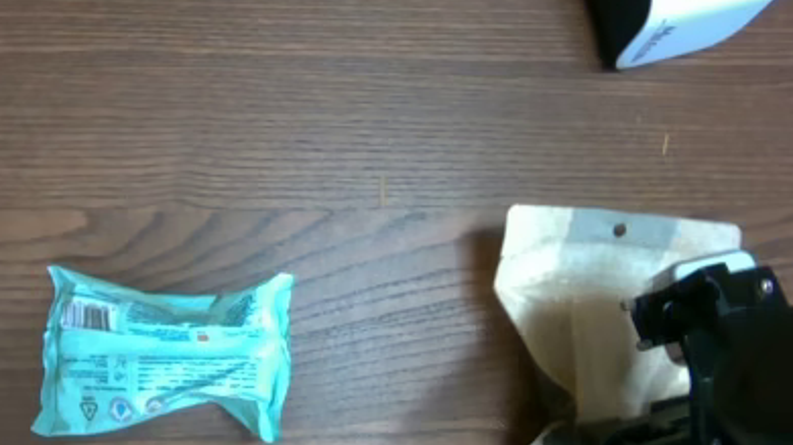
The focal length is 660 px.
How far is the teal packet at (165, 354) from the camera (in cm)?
33.0
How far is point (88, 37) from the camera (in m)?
0.36
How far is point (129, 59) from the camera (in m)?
0.36
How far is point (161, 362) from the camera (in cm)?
31.9
